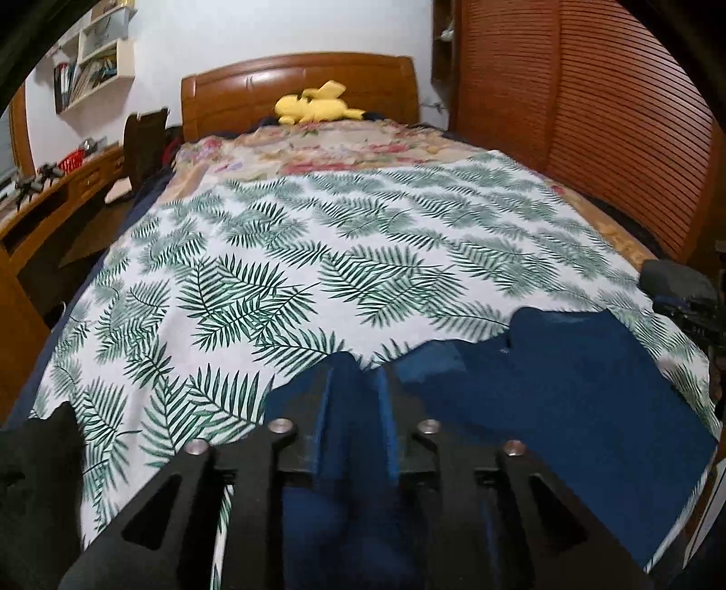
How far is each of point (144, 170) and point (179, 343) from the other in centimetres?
98.6

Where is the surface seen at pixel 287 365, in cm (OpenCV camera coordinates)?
(-6.9, 5.9, 27.2)

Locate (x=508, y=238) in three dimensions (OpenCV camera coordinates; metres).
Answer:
(0.283, -0.126, 0.454)

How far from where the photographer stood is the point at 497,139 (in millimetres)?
1026

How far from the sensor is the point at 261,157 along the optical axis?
35.94 inches

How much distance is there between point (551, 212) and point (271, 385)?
0.69m

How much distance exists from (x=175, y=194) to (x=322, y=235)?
0.61 meters

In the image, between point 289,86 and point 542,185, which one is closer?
point 542,185

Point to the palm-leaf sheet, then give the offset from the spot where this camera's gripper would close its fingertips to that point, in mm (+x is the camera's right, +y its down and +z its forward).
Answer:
(282, 253), offset (-114, -115, 285)

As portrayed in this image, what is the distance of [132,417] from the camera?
19.1 centimetres

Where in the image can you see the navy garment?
(567,386)

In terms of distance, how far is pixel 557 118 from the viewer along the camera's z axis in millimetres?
656

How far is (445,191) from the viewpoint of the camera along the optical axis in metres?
0.60

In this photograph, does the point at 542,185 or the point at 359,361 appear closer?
the point at 359,361

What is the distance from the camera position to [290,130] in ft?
3.61

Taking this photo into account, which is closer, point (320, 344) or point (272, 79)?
point (320, 344)

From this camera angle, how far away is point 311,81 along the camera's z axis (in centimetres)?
117.4

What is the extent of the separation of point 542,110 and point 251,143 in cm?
123.8

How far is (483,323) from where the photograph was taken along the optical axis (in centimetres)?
30.7
